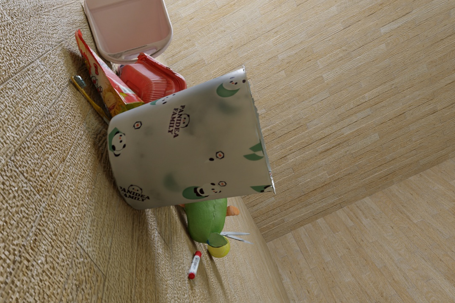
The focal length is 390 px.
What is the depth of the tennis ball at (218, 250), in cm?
110.3
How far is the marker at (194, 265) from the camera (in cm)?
87.2
